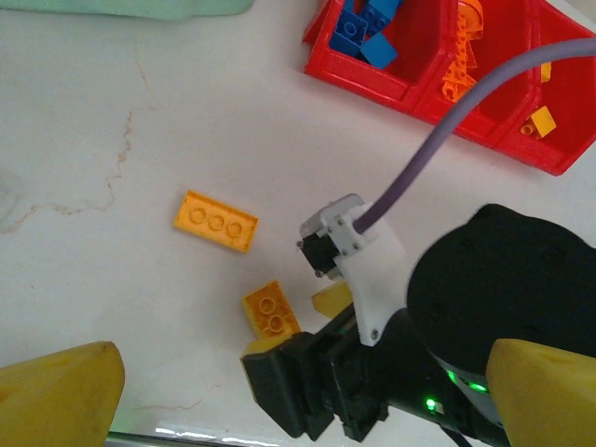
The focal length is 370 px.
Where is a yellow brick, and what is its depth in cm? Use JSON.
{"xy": [203, 216], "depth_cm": 29.7}
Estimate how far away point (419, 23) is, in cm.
37.7
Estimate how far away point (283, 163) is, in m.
0.343
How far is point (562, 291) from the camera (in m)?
0.104
